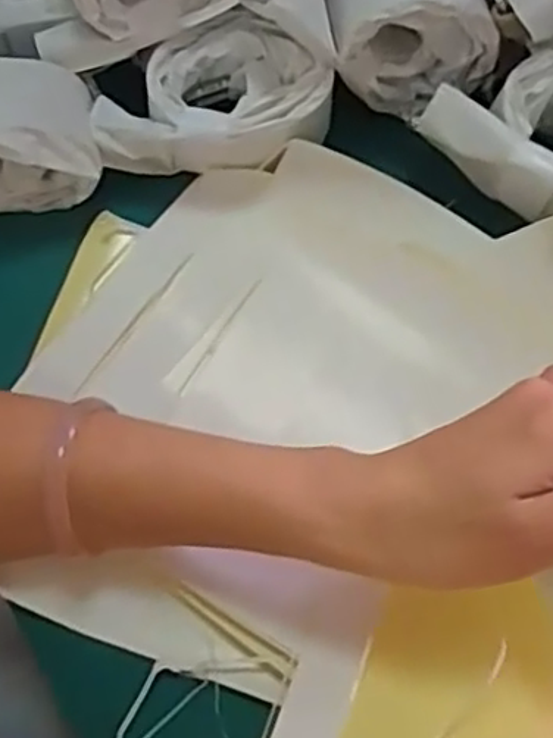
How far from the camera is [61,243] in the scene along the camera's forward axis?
428 millimetres

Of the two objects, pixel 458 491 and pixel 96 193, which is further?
pixel 96 193

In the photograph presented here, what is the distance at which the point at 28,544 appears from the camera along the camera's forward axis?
0.349 meters

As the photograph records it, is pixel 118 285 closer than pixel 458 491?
No

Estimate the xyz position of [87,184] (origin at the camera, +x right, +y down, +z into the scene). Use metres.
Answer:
(-0.093, -0.091, 0.420)

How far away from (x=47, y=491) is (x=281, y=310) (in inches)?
5.50

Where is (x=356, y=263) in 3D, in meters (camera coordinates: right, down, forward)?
(0.037, -0.050, 0.411)

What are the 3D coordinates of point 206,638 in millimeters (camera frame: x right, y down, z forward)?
(-29, 108, 363)

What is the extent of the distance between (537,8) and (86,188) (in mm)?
223

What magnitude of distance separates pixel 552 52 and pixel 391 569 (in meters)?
0.253

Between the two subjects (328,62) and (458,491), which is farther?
(328,62)

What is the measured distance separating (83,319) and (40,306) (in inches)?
0.88

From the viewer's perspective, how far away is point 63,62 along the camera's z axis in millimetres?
405

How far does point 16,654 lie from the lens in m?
0.466

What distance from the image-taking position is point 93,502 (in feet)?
1.093

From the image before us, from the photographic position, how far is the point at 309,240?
1.362 ft

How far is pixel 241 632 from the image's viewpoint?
361 millimetres

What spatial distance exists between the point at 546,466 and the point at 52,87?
0.276 meters

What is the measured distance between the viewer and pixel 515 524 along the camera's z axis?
28.2 centimetres

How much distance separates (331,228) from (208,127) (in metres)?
0.075

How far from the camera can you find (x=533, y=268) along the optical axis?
390 mm
